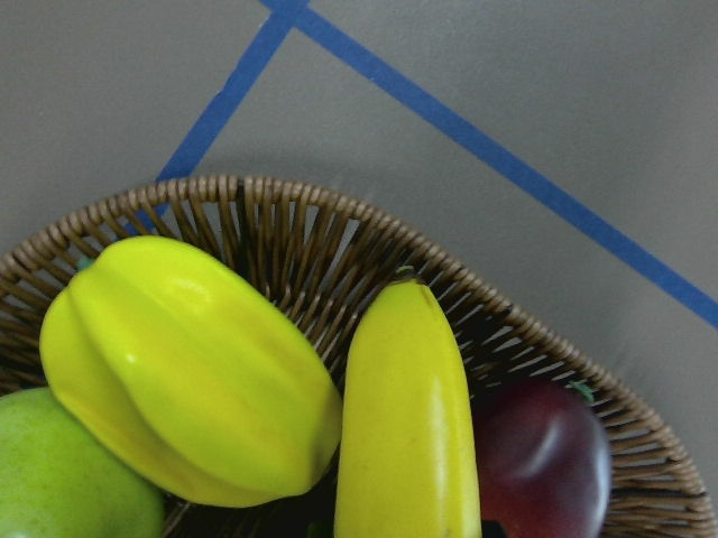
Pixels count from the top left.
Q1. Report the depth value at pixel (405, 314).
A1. approx. 152 millimeters

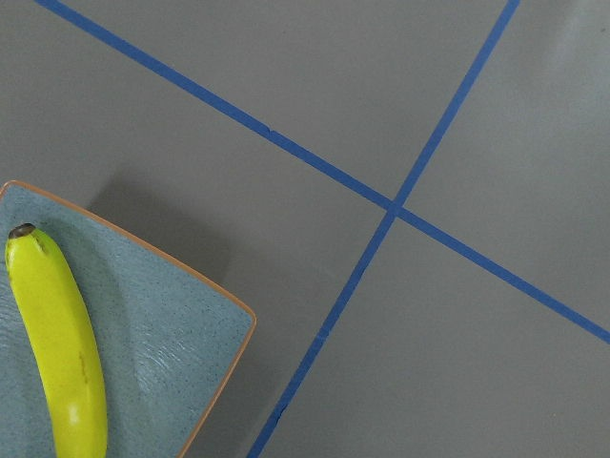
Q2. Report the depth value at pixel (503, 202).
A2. approx. 422 millimeters

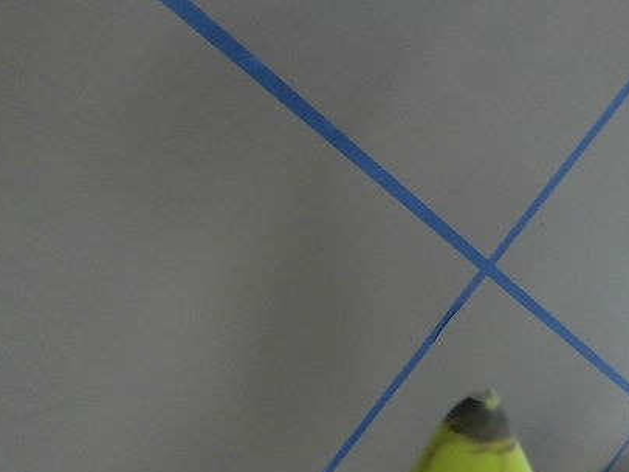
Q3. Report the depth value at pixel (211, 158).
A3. approx. 418 millimeters

